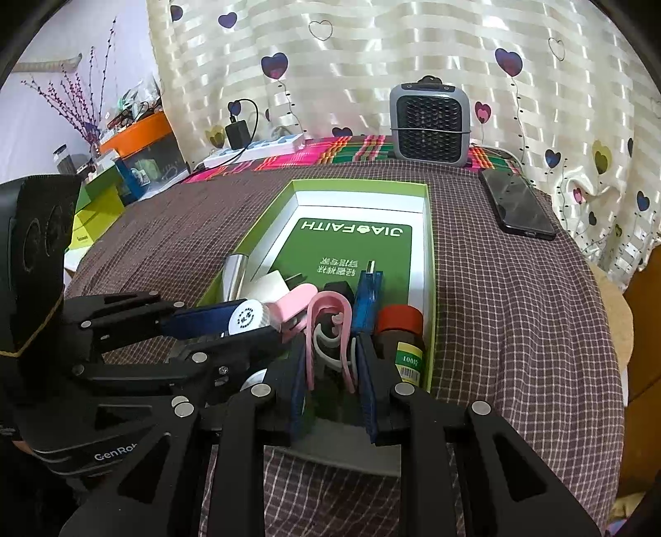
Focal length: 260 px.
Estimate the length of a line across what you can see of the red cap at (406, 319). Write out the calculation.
Actual size: about 2.6 cm
Edges: (377, 317), (423, 321)
Size in pixels = sqrt((423 - 377)^2 + (321 - 317)^2) = 46 px
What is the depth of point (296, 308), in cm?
15.4
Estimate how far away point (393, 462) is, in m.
0.101
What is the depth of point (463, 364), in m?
0.134
